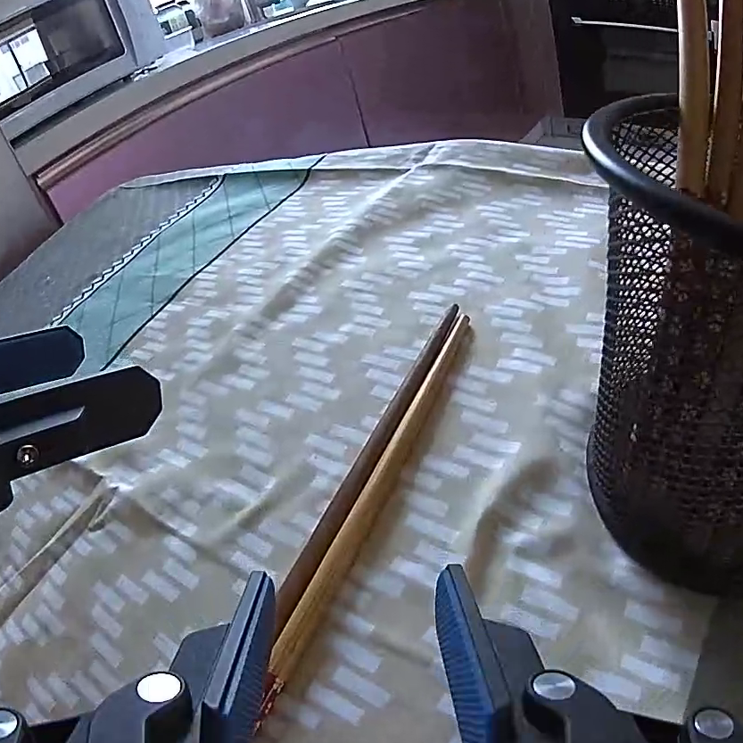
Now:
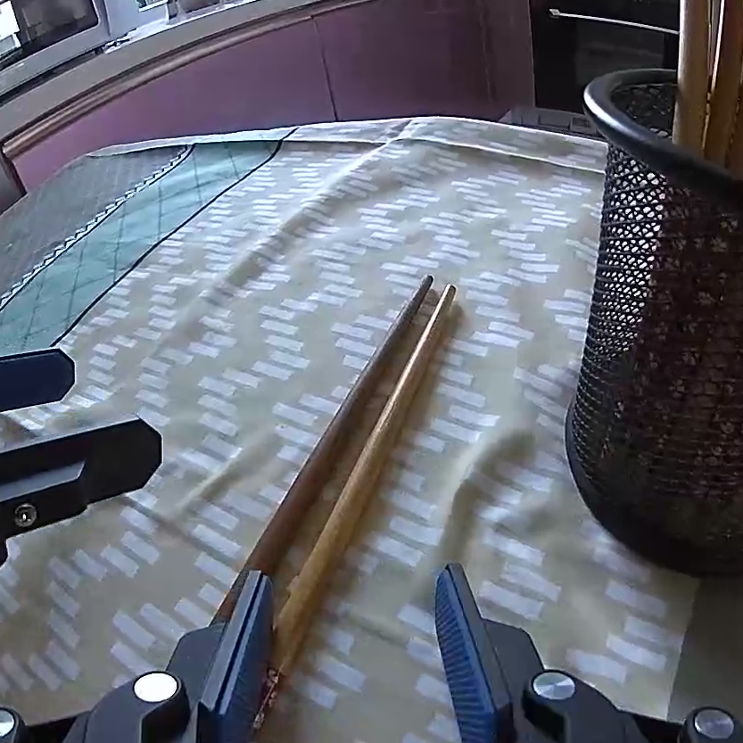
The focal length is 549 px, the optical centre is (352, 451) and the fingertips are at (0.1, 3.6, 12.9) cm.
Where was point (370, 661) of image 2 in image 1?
[395, 680]
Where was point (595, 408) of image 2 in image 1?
[611, 435]
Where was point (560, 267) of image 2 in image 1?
[582, 289]
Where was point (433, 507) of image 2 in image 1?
[457, 533]
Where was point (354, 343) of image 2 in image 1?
[383, 374]
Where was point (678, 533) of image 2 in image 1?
[695, 554]
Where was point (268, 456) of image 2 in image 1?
[301, 485]
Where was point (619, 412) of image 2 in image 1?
[635, 436]
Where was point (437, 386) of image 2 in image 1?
[460, 414]
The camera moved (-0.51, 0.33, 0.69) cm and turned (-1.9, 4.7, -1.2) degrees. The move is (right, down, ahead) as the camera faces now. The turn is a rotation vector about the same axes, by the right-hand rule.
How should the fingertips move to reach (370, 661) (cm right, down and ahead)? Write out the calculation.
Match in image 1: (395, 680)
Lens distortion: too large to triangulate
Depth by eye: about 12.2 cm
Right of the camera: about 0.4 cm
Down from the camera: about 4.9 cm
Offset = (right, down, depth) - fingertips = (0.4, 4.9, 12.2) - (0.1, 3.6, 12.9) = (0.3, 1.3, -0.7) cm
Is that point where the fingertips would close? maybe
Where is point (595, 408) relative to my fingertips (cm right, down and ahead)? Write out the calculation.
Match in image 1: (611, 435)
Lens distortion: large, but it has little effect on this depth
Without the rotation = (611, 435) rotated by (1.9, -4.7, 1.2) degrees = (559, 422)
Disparity in x = 559 - 595 = -36 px
Pixels from centre = 559 - 352 = 207 px
Depth = (focal length * move right - pixels from centre * move ahead) / disparity = (549 * (-0.51) - 207 * 0.69) / (-36) = (-279.99 - 142.83) / (-36) = -422.82 / (-36) = 11.7 cm
Right of the camera: about 5.6 cm
Down from the camera: about -1.0 cm
Offset = (right, down, depth) - fingertips = (5.6, -1.0, 11.7) - (0.1, 3.6, 12.9) = (5.5, -4.6, -1.2) cm
Is that point where the fingertips would close? no
